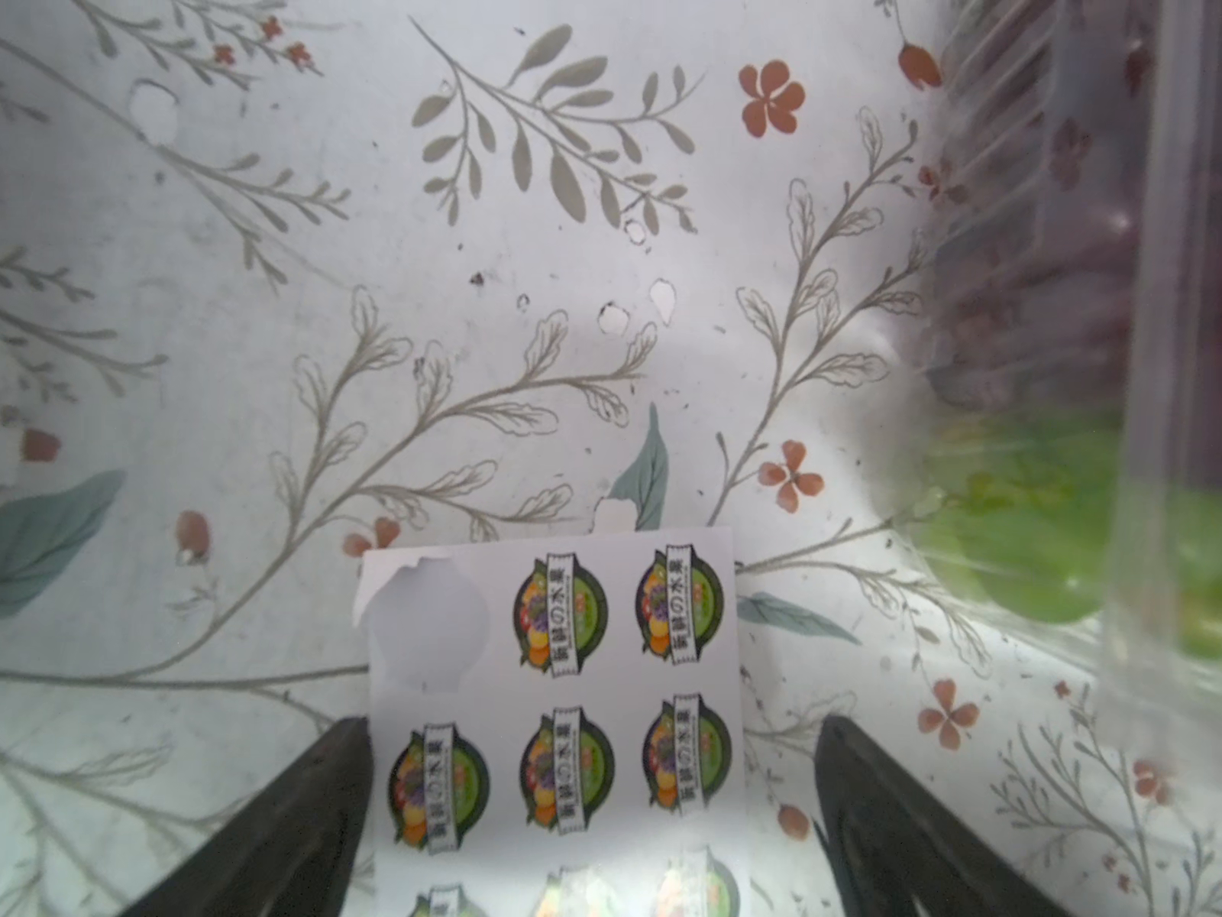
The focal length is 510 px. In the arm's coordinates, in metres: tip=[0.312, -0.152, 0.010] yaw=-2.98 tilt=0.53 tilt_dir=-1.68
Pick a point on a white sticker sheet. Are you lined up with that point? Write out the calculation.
White sticker sheet: at (557, 714)
Spot straight below the gripper: (602, 730)
Gap right in the picture ≈ -0.009 m
Gap up in the picture ≈ 0.003 m
Picture right, in the arm's axes = (cos(yaw), sin(yaw)) = (cos(-2.98), sin(-2.98)) = (-0.987, -0.161)
Picture up, in the arm's axes = (-sin(yaw), cos(yaw)) = (0.161, -0.987)
Move = gap right · picture right + gap up · picture up = -0.009 · (-0.987, -0.161) + 0.003 · (0.161, -0.987) = (0.009, -0.002) m
Target = tip + move = (0.312, -0.152) + (0.009, -0.002) = (0.321, -0.154) m
Length of the move = √(0.009² + (-0.002)²) = 0.009 m
Lined up (within 0.02 m)? 0.009 < 0.02, so yes
